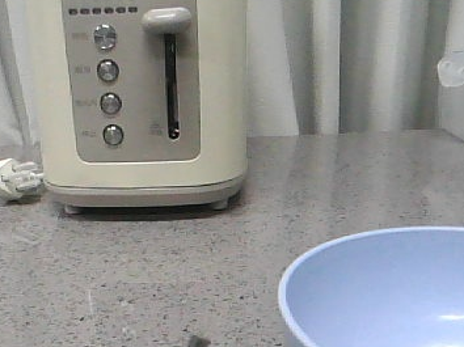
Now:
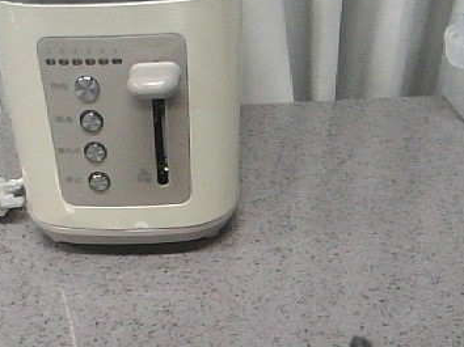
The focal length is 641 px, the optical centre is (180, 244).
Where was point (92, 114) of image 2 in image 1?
[108, 63]
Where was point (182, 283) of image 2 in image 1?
[192, 236]
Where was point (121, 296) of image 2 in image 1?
[131, 245]
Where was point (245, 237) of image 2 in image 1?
[254, 209]
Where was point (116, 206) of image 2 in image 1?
[128, 161]
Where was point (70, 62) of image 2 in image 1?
[90, 11]
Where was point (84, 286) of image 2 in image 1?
[95, 239]
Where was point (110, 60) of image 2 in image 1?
[127, 9]
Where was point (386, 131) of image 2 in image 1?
[388, 148]
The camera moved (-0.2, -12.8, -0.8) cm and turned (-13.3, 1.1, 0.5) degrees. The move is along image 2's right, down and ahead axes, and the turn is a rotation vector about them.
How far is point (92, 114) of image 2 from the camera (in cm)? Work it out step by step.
In image 1: (108, 63)
Lens distortion: small
With the camera's turn undone = (108, 63) rotated by (13.3, -1.1, -0.5) degrees = (85, -112)
Parallax in y = -112 - 114 = -226 px
Pixels from centre = -112 - 244 = -356 px
Depth = (focal length × move down - pixels from centre × move ahead) / parallax = (641 × (-12.8) - (-356) × (-0.8)) / (-226) = (-8204.8 - 284.8) / (-226) = -8489.6 / (-226) = 37.6 cm
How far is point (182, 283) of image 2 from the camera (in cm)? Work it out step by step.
In image 1: (192, 236)
Lens distortion: small
With the camera's turn undone = (192, 236) rotated by (13.3, -1.1, -0.5) degrees = (179, 84)
Parallax in y = 84 - 283 = -199 px
Pixels from centre = 84 - 244 = -160 px
Depth = (focal length × move down - pixels from centre × move ahead) / parallax = (641 × (-12.8) - (-160) × (-0.8)) / (-199) = (-8204.8 - 128) / (-199) = -8332.8 / (-199) = 41.9 cm
